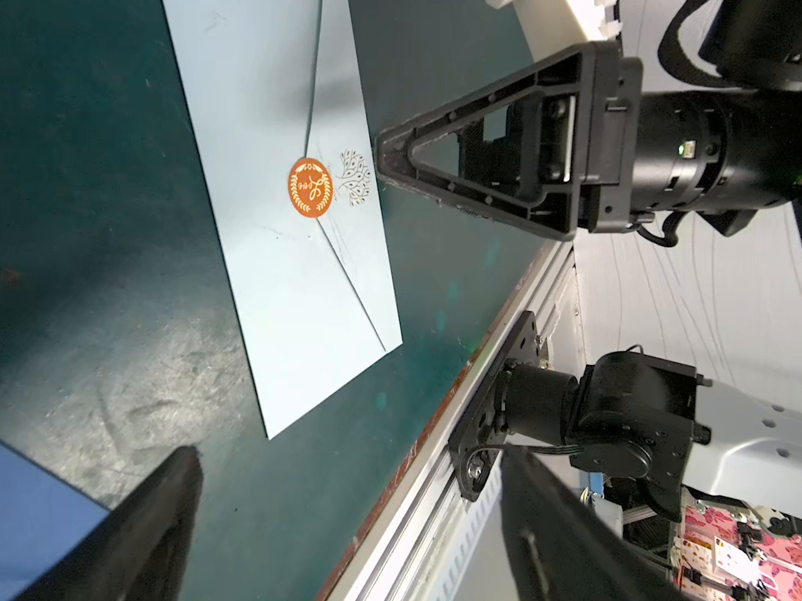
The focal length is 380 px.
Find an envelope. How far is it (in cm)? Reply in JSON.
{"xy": [256, 5], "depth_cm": 17.7}
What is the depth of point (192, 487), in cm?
9.1
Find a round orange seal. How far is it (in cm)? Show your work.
Location: (309, 175)
Opposite edges: (310, 159), (310, 217)
Apparent span = 217 - 159 = 58 px
Physical span ~ 3.0 cm
Distance = focal length * physical span / apparent span = 380 * 3.0 / 58 = 19.7 cm
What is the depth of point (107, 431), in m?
0.136
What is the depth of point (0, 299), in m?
0.115
